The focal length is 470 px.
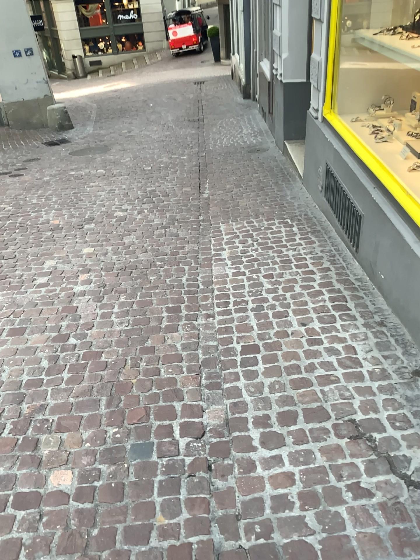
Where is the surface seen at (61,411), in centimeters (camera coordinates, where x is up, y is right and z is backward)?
(-64, -69, -217)

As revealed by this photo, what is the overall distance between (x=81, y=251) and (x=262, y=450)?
2620 millimetres

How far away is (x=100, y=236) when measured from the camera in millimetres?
4270

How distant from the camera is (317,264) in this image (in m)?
3.34

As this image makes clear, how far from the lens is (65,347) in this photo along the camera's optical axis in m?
2.66

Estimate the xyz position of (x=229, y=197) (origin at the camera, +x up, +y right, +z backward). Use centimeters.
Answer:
(82, 22, -494)

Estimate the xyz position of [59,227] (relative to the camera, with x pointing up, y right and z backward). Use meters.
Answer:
(0.45, -1.46, -4.53)

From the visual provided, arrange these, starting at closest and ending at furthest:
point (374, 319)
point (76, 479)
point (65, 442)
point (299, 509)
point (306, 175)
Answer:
point (299, 509), point (76, 479), point (65, 442), point (374, 319), point (306, 175)

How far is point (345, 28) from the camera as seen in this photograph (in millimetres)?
3873

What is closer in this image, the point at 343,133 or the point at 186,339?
the point at 186,339

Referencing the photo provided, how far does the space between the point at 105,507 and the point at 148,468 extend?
0.22m

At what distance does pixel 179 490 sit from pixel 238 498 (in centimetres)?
23

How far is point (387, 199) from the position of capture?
2.70 metres

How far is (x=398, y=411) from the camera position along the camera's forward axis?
1.98 metres

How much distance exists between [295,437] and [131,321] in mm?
1327

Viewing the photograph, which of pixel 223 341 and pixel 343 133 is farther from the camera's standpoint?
pixel 343 133

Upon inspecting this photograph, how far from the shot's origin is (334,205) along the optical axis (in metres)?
3.79

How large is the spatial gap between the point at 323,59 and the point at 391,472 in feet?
11.3

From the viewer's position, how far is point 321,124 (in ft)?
13.5

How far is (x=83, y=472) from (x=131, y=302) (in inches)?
55.1

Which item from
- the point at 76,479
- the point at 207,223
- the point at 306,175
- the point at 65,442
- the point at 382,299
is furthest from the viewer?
the point at 306,175

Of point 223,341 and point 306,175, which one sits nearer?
point 223,341

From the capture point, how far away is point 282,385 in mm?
2236
